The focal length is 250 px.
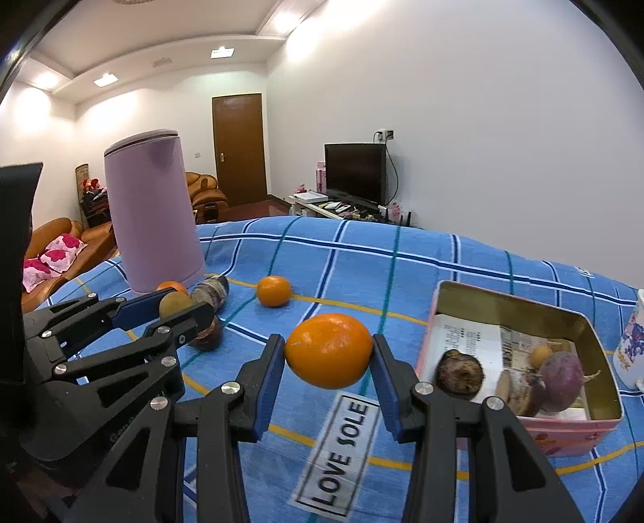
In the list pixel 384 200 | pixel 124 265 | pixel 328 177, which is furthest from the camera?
pixel 328 177

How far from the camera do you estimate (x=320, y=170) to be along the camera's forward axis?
2.34 meters

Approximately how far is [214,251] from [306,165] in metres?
2.78

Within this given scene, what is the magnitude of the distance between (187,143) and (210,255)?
4225 mm

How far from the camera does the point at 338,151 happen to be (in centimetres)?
191.6

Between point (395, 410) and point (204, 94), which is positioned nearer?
point (395, 410)

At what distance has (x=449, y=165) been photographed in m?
1.23

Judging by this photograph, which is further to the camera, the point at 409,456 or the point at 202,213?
the point at 202,213

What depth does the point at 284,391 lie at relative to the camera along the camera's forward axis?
18.1cm

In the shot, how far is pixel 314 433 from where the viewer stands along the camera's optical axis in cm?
14.7

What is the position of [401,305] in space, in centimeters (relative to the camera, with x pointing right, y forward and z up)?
(8.7, 26.9, -3.2)

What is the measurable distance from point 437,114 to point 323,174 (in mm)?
1362

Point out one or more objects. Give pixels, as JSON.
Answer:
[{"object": "pink tin box", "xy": [564, 433]}, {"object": "dark round fruit", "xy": [207, 336]}, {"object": "purple root", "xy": [561, 380]}]

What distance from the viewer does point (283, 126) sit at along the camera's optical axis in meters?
3.15

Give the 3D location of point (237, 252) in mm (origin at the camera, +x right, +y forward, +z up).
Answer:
(-136, 368, 39)

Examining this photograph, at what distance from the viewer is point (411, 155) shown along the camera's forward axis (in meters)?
1.46

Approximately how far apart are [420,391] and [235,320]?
8.93 inches

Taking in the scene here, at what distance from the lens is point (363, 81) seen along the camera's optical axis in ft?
5.13
